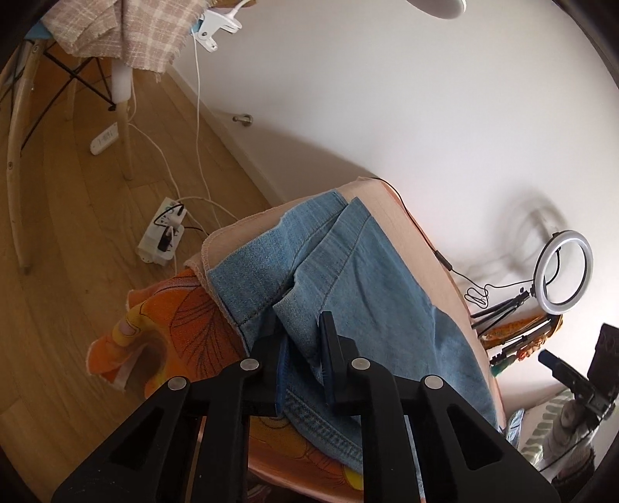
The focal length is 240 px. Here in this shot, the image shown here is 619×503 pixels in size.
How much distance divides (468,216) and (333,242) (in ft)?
1.84

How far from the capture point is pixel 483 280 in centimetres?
57.7

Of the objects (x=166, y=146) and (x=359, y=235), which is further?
(x=166, y=146)

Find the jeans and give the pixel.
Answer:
(348, 279)

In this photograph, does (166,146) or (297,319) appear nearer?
(297,319)

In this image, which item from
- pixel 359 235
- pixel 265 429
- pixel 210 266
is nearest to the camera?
pixel 265 429

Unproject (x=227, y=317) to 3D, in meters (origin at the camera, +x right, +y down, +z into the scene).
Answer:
(-0.037, 0.028, 0.106)

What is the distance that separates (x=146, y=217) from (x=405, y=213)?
61.6 centimetres

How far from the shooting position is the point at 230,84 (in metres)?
0.68

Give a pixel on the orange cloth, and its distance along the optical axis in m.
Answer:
(163, 341), 0.095 m

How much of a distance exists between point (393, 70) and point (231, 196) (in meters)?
0.60

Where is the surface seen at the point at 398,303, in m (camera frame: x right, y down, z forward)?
(0.094, 0.046, 0.226)

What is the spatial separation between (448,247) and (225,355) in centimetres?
67.5

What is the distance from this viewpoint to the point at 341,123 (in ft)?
1.96

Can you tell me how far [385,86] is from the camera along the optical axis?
49.7 cm

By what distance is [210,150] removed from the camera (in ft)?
2.33

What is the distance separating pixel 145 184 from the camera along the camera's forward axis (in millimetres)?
479

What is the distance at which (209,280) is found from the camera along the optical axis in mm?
109

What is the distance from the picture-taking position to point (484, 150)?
0.45 meters
